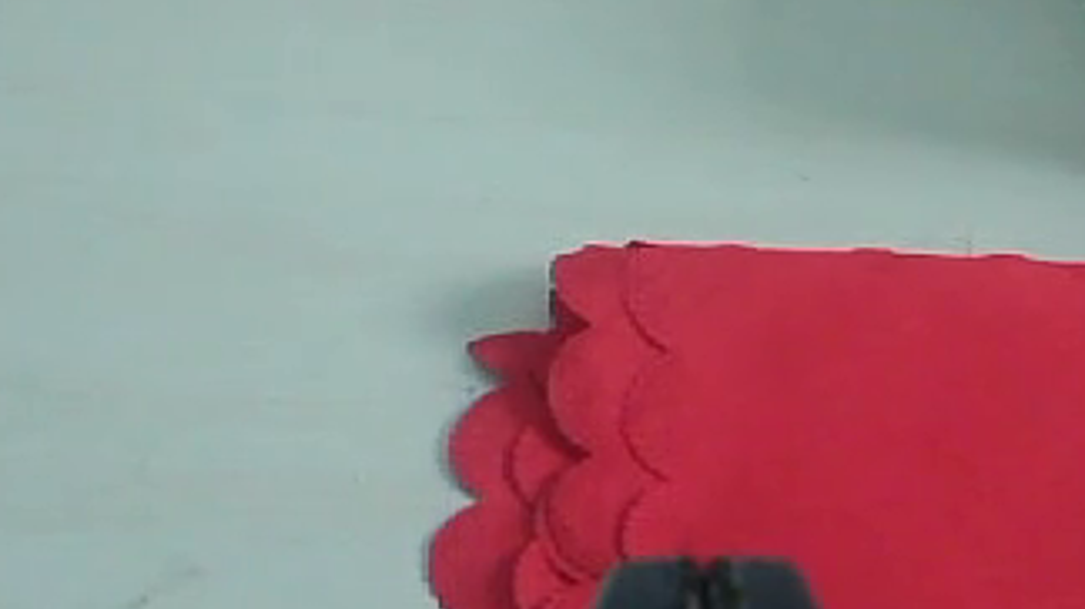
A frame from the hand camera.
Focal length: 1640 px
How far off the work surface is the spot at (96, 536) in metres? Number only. 0.000
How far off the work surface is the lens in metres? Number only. 0.265
